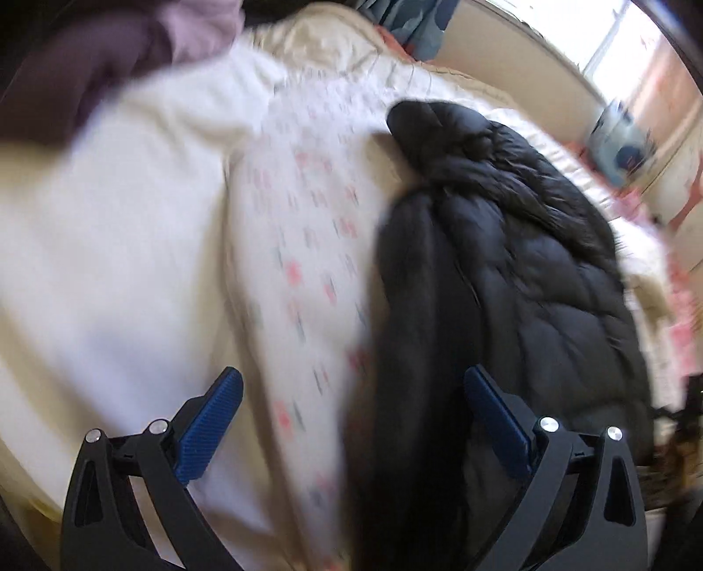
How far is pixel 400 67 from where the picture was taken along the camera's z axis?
459mm

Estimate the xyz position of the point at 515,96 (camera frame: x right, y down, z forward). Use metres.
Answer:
(0.643, -0.769, 0.702)

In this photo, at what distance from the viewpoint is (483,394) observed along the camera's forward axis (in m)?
0.10

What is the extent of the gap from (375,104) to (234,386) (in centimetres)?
38.8

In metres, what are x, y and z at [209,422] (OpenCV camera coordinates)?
(-0.047, 0.043, 0.074)

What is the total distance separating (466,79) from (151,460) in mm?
993

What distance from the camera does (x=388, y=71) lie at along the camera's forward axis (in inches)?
17.30

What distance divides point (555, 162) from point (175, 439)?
0.91 metres

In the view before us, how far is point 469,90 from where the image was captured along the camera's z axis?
54.7 cm

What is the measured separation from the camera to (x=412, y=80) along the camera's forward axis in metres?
0.45

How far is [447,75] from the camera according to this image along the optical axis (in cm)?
55.3

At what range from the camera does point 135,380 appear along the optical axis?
0.291 feet

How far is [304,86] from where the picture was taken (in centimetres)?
27.5

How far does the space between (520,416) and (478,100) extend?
0.76 metres

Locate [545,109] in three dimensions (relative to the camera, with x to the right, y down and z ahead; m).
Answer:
(0.811, -0.766, 0.707)

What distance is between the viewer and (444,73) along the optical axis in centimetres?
55.3

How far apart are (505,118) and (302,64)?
539 mm
